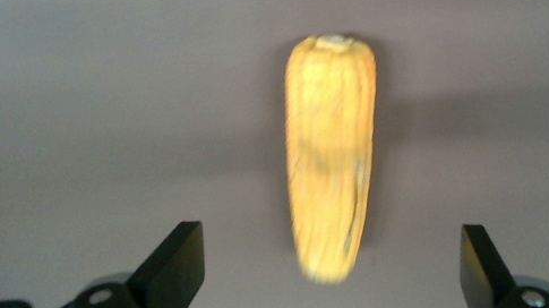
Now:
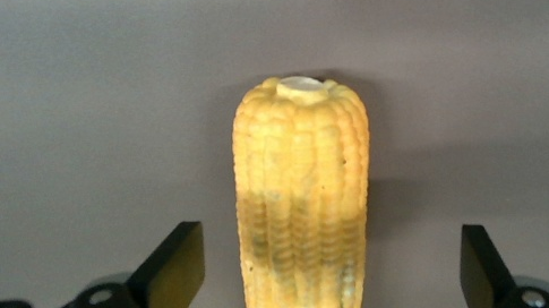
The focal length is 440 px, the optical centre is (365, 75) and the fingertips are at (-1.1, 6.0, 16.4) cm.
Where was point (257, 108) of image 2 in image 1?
[305, 54]
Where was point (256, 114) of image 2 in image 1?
[304, 58]
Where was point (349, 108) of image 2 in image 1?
[363, 56]
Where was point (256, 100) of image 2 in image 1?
[303, 49]
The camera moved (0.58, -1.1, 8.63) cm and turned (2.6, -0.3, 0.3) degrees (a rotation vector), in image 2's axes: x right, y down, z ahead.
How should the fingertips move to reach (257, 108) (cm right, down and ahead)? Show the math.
Match in image 1: (305, 54)
Lens distortion: small
Corrected for the turn = (305, 54) rotated by (-2.6, 0.3, -0.3) degrees = (307, 74)
Parallax in x = 307 - 257 = 50 px
Pixels from centre = 307 - 365 = -58 px
Depth = (focal length · move right - pixels from centre · move ahead) / parallax = (440 · 0.58 - (-58) · 8.63) / 50 = (255.2 - (-500.54)) / 50 = 755.74 / 50 = 15.1 cm
Right of the camera = (x - centre x) · depth / focal length = (257 - 365) · 15.1 / 440 = -3.7 cm
Down from the camera = (y - centre y) · depth / focal length = (108 - 75) · 15.1 / 440 = 1.1 cm
From the fingertips = (right, down, depth) - fingertips = (-3.7, 1.1, 15.1) - (-1.1, 6.0, 16.4) = (-2.6, -4.9, -1.3) cm
Would the fingertips close on that exact spot? no
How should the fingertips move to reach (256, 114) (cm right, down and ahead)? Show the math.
Match in image 1: (304, 58)
Lens distortion: small
Corrected for the turn = (304, 58) rotated by (-2.6, 0.3, -0.3) degrees = (306, 78)
Parallax in x = 306 - 256 = 50 px
Pixels from centre = 306 - 365 = -59 px
Depth = (focal length · move right - pixels from centre · move ahead) / parallax = (440 · 0.58 - (-59) · 8.63) / 50 = (255.2 - (-509.17)) / 50 = 764.37 / 50 = 15.3 cm
Right of the camera = (x - centre x) · depth / focal length = (256 - 365) · 15.3 / 440 = -3.8 cm
Down from the camera = (y - centre y) · depth / focal length = (114 - 75) · 15.3 / 440 = 1.4 cm
From the fingertips = (right, down, depth) - fingertips = (-3.8, 1.4, 15.3) - (-1.1, 6.0, 16.4) = (-2.7, -4.6, -1.1) cm
Would the fingertips close on that exact spot? no
